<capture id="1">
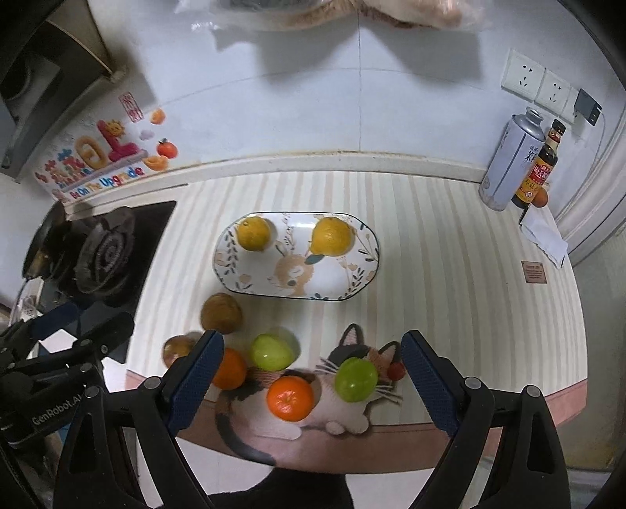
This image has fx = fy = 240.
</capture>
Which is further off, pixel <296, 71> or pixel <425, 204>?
pixel <425, 204>

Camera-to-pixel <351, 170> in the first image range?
489 millimeters

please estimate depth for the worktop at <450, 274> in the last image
365 millimeters

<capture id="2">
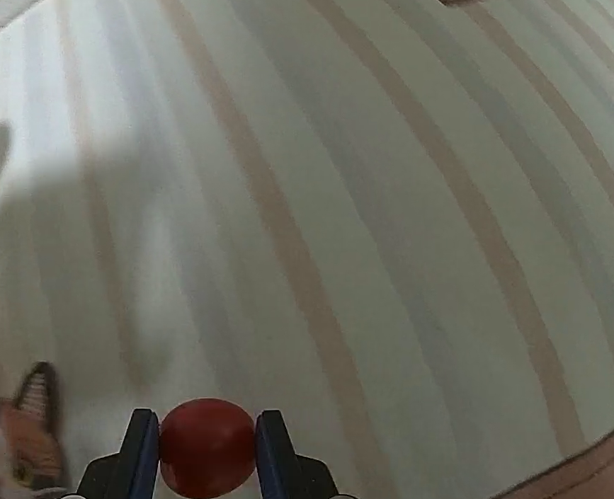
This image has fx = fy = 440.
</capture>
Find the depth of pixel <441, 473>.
148 millimeters

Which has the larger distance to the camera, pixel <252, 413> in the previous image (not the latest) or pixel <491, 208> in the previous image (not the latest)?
pixel <491, 208> in the previous image (not the latest)

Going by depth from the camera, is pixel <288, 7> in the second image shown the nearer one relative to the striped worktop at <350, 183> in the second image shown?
no

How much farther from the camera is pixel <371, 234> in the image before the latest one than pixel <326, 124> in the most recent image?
175 millimeters

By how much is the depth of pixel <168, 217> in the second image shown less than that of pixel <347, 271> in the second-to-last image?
177 millimeters

